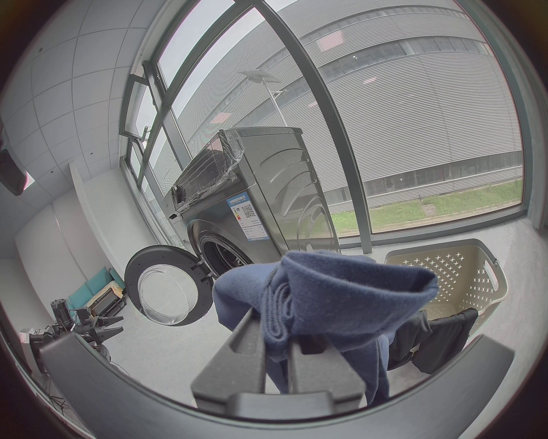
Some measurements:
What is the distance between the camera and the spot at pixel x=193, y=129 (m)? Approximately 1.288 metres
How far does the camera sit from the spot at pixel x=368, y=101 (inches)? Approximately 23.3 inches
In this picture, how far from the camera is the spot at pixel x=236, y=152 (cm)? Approximately 25.8 centimetres
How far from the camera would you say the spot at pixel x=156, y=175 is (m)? Approximately 2.174 metres
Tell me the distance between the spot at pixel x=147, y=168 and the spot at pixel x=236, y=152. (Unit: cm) Approximately 314.8 centimetres
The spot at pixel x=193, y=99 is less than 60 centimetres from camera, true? No
